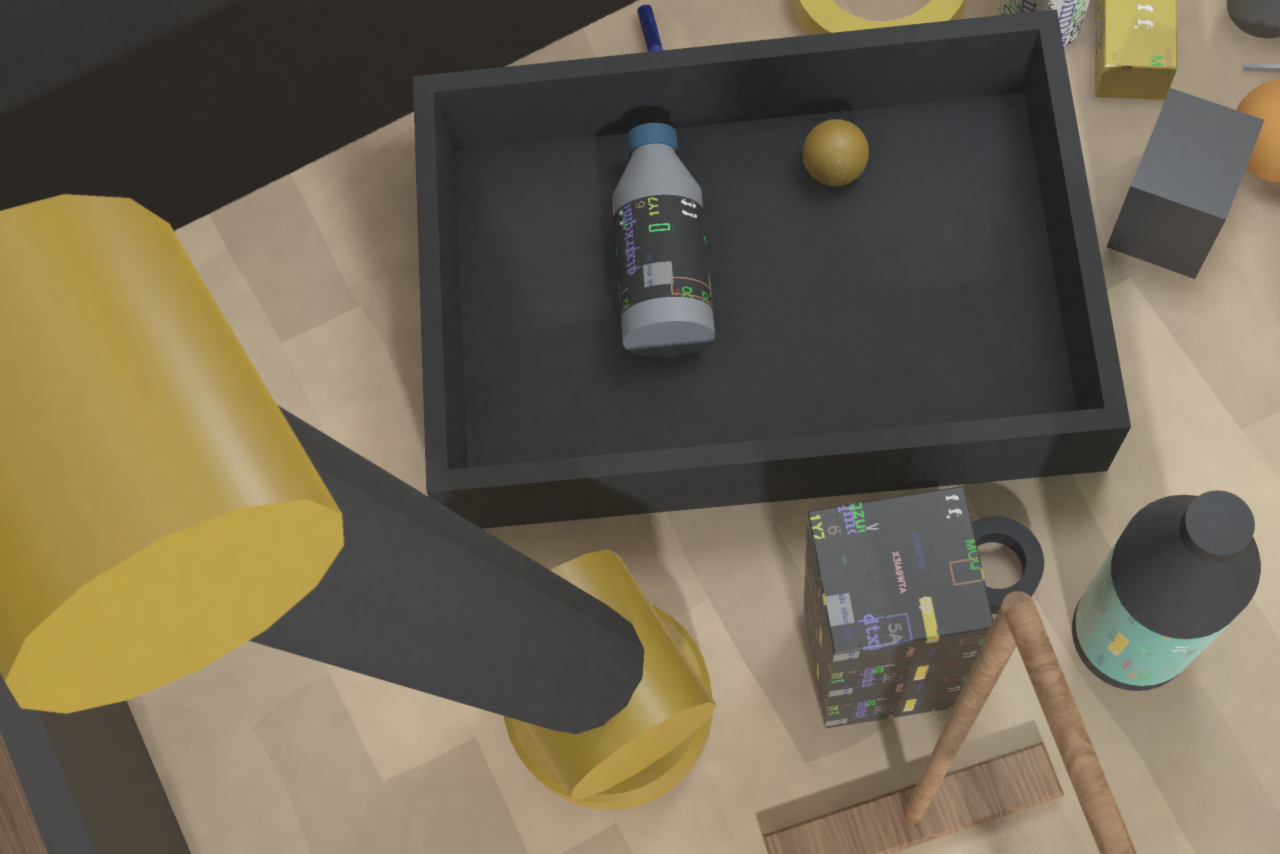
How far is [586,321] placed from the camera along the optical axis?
1073 mm

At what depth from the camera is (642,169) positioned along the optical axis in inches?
41.31

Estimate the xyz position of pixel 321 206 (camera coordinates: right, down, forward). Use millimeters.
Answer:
(-200, -138, 1117)

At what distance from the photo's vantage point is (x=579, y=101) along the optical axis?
1074 mm

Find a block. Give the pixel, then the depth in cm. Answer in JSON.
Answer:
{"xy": [1185, 183], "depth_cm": 99.0}

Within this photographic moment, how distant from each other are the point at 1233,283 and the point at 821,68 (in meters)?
0.275

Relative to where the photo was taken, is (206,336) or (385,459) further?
(385,459)

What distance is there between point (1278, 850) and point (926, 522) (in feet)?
0.983

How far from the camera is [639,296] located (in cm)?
102.1

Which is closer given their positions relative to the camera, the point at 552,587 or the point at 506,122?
the point at 552,587

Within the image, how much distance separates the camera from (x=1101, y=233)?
1070 millimetres

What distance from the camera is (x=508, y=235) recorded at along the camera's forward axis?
3.597 ft

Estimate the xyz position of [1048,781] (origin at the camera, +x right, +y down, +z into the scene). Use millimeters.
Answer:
(218, 190, 952)

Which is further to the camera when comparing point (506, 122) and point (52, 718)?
point (506, 122)

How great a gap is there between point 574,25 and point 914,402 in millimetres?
685

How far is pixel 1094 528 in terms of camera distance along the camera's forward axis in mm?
1009

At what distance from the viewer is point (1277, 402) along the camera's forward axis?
1.026 metres

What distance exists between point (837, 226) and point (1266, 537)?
1.007ft
